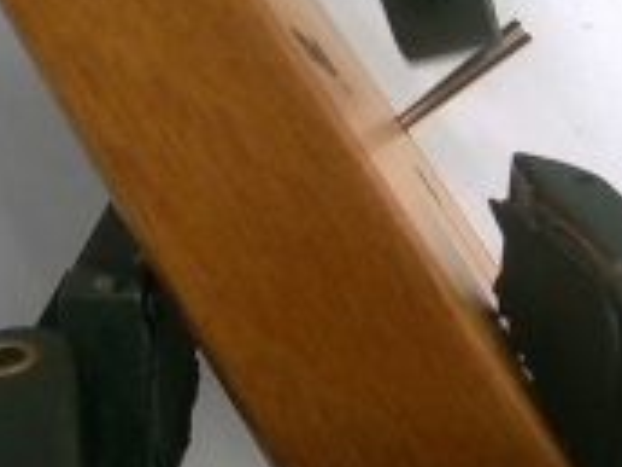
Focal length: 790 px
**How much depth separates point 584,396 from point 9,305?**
With point 584,396 set to zero depth, point 9,305 sits at 9.5 centimeters.

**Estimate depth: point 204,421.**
The camera's distance to point 204,421 comes out to 18.5 centimeters.

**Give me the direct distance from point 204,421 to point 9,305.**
A string stretched from point 204,421 to point 9,305 would measure 5.2 centimeters.

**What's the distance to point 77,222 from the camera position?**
The scene depth at point 77,222 is 19.3 centimeters.

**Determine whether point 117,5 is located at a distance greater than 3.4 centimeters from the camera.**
yes

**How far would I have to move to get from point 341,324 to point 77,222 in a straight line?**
The distance separating point 341,324 and point 77,222 is roughly 13.8 centimeters.

